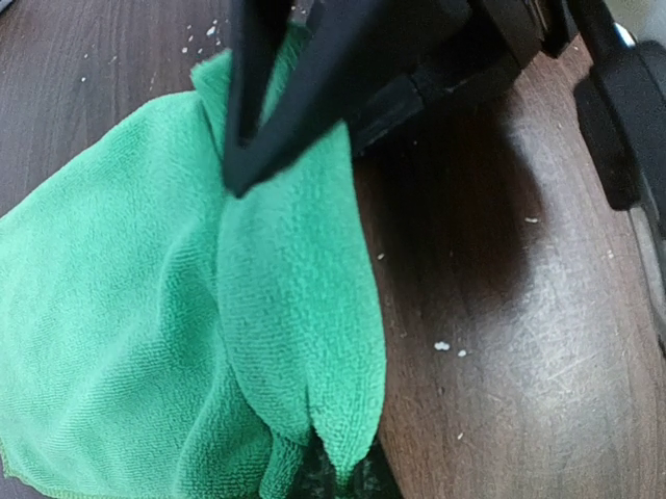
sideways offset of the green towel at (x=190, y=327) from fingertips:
left: 1.9in
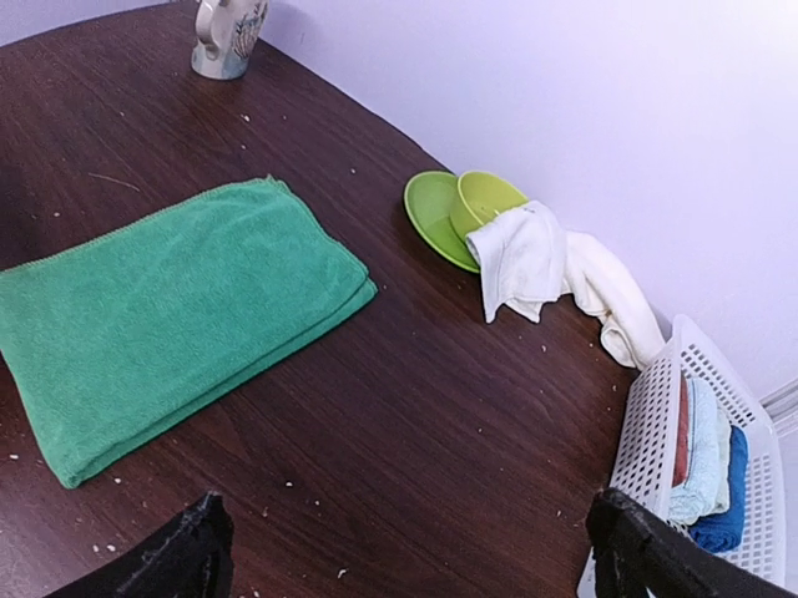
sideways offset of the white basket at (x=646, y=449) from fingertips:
right: 8.4in
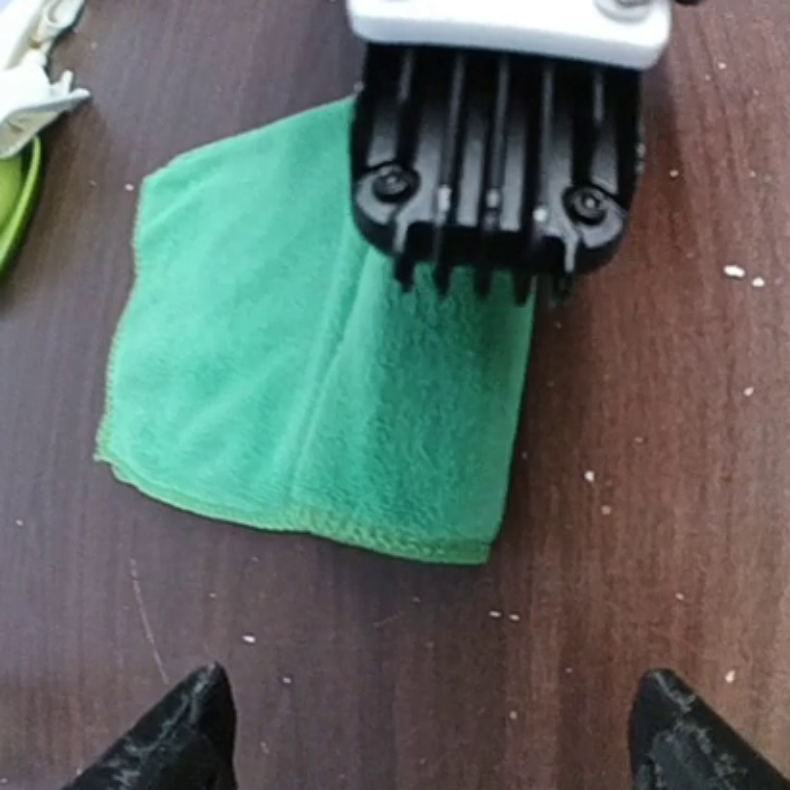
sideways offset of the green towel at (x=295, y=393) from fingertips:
left: 1.7in
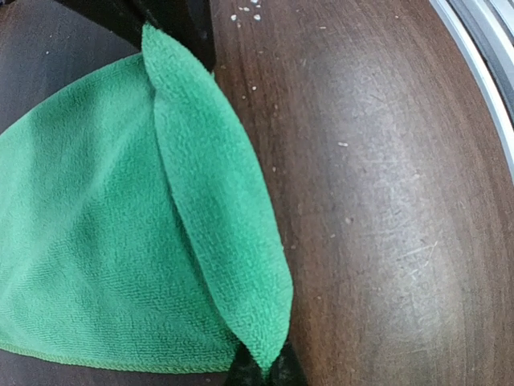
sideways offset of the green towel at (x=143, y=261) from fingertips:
left: 2.0in
